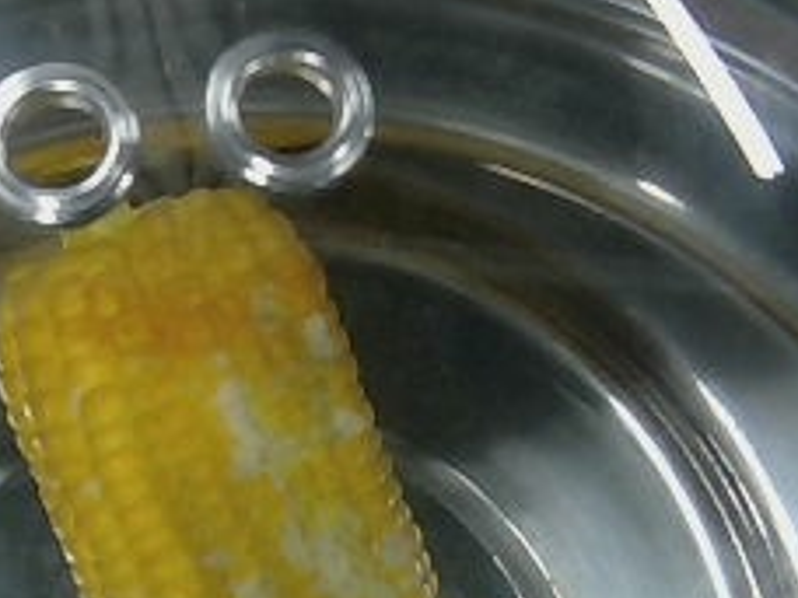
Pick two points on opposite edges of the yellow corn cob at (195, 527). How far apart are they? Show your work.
True size ≈ 4.9 cm
Edge pixels: (73, 574), (387, 455)
Apparent size = √((387 - 73)² + (574 - 455)²) = 336 px
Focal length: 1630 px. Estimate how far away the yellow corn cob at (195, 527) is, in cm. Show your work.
Depth = focal length · true size / apparent size = 1630 · 4.9 / 336 = 23.8 cm
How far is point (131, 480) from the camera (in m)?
0.230
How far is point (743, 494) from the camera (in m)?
0.251
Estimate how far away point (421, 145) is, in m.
0.215
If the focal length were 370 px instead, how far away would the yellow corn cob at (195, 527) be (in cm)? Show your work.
Depth = focal length · true size / apparent size = 370 · 4.9 / 336 = 5.4 cm
